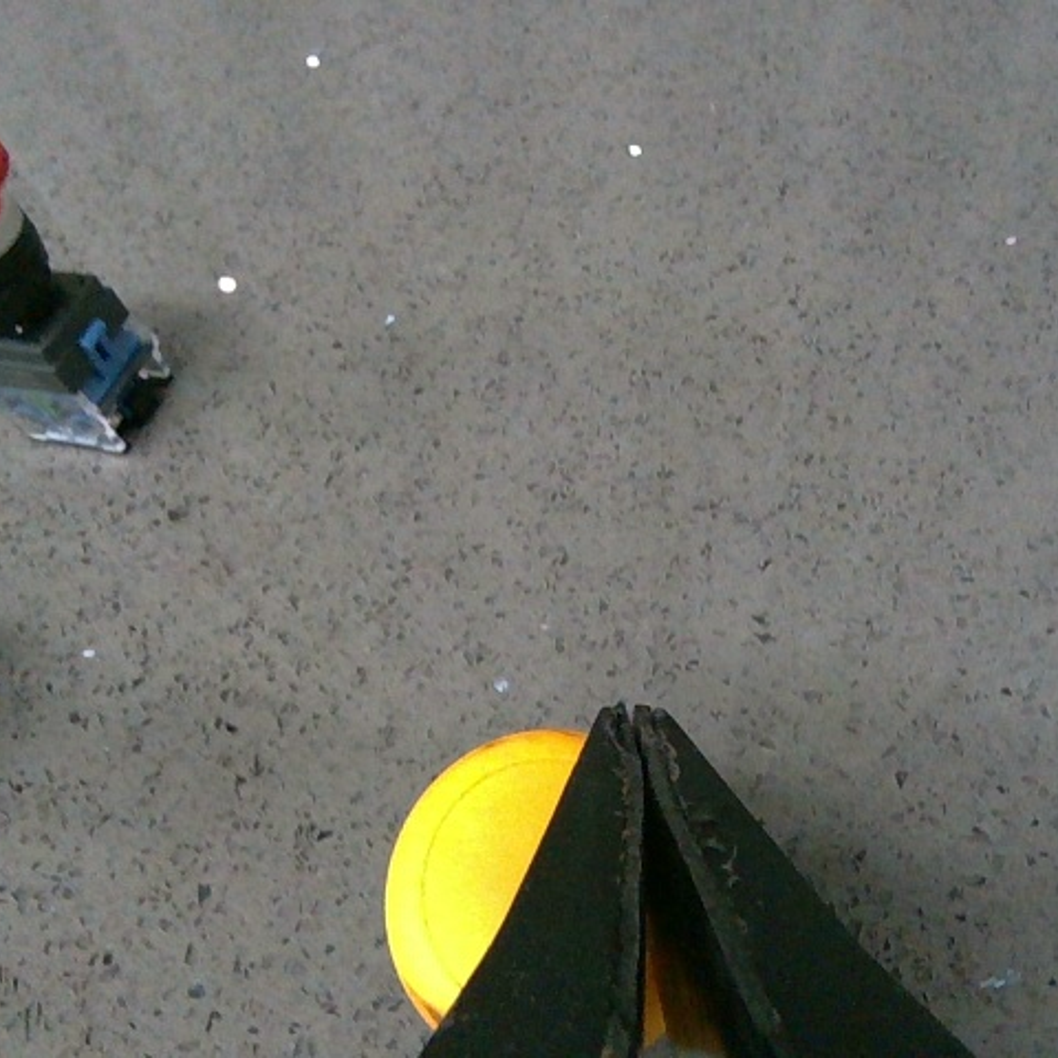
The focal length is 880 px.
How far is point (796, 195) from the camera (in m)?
0.26
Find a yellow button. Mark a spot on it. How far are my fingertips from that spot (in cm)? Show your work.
Where the fingertips would meet: at (598, 736), depth ≈ 10.0 cm
Yellow button: at (468, 843), depth ≈ 10.0 cm
Forward = object depth - fingertip depth = 10.0 - 10.0 = 0.0 cm
Right of the fingertips ≈ -1.5 cm
Down from the fingertips ≈ 1.2 cm
Total distance = sqrt(forward^2 + right^2 + down^2) = sqrt(0.0^2 + (-1.5)^2 + 1.2^2) = 1.9 cm
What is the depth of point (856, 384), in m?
0.22
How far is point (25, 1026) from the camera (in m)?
0.17
